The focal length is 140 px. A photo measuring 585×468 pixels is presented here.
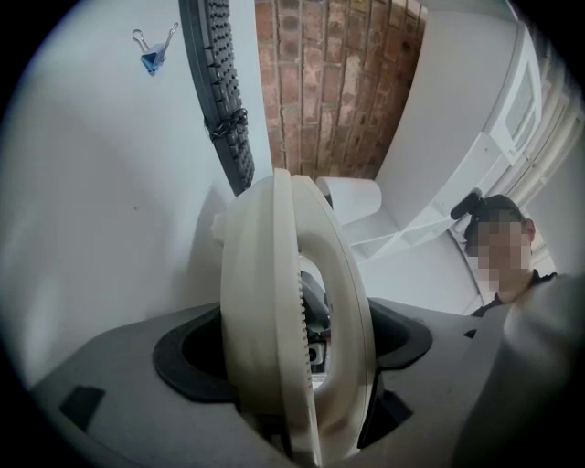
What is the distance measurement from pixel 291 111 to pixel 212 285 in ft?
1.504

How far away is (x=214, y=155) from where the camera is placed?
165 millimetres

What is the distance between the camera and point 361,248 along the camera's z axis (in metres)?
0.709

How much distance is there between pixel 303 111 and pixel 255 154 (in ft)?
0.647

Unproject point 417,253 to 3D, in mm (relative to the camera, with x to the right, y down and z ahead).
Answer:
(1118, 185, 1031)

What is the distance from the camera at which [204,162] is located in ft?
0.456

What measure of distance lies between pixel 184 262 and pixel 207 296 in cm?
4.9

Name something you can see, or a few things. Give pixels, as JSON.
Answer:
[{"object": "brick wall", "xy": [337, 81]}]

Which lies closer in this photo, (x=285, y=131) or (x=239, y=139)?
(x=239, y=139)

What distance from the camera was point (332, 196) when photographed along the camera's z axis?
1.062ft

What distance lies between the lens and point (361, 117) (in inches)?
14.02

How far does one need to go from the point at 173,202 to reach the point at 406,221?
0.588 m

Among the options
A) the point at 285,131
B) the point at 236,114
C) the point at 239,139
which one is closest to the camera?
the point at 236,114

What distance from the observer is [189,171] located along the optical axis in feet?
0.361

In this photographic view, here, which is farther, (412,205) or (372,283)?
(372,283)

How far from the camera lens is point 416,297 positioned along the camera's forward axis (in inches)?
33.05

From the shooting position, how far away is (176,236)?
9.0cm

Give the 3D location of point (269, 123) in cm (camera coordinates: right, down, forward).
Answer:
(-7.9, -32.3, 34.0)
